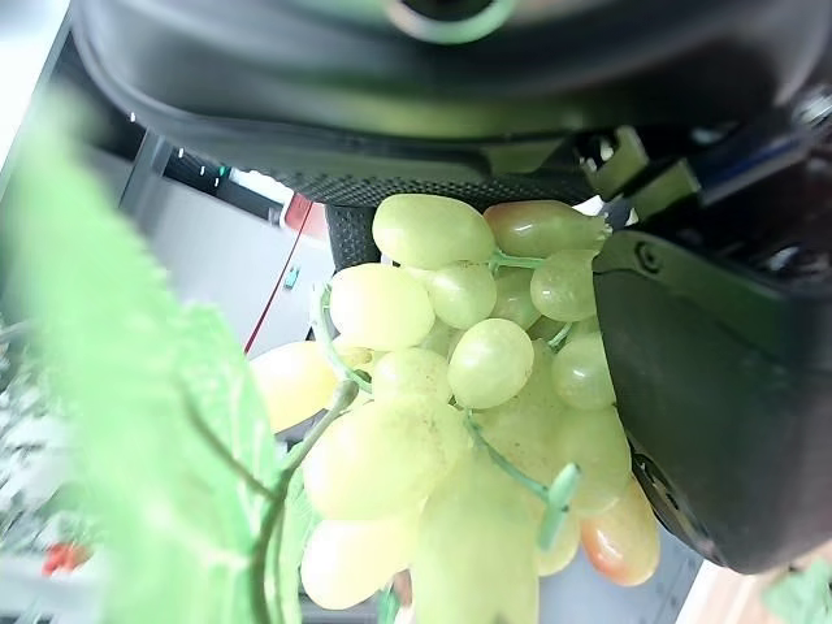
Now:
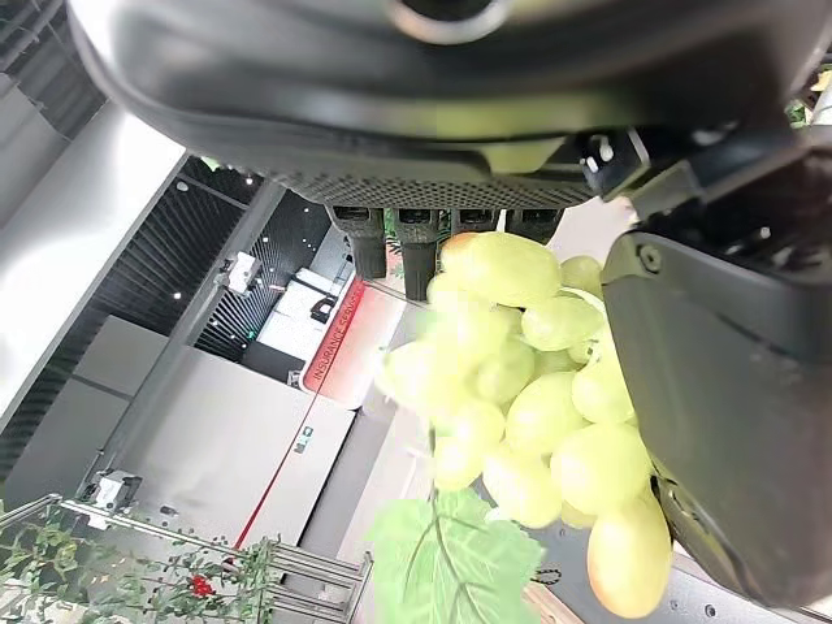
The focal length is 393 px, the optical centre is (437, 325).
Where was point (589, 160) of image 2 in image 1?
on the gripper
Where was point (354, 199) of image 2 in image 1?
on the gripper
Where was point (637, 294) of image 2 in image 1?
on the gripper
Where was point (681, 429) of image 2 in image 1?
moved
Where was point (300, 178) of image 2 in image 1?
on the gripper
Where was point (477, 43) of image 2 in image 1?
on the gripper
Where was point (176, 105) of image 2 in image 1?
on the gripper
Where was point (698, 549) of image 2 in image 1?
on the gripper
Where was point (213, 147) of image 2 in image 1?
on the gripper
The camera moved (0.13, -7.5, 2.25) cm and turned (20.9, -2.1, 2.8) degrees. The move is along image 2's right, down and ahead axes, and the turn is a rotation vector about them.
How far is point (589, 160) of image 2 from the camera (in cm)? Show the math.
In image 1: it moves with the camera, so can't triangulate
Depth by eye ≈ 5.9 cm
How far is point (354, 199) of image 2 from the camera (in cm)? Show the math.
In image 1: it moves with the camera, so can't triangulate
Depth by eye ≈ 8.4 cm
